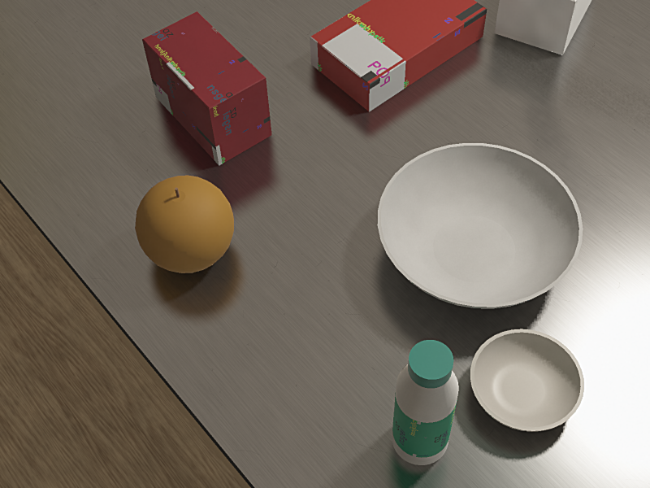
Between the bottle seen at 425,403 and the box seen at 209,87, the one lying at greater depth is the box.
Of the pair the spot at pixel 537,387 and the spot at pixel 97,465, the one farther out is the spot at pixel 97,465.
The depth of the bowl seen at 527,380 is 764 mm.
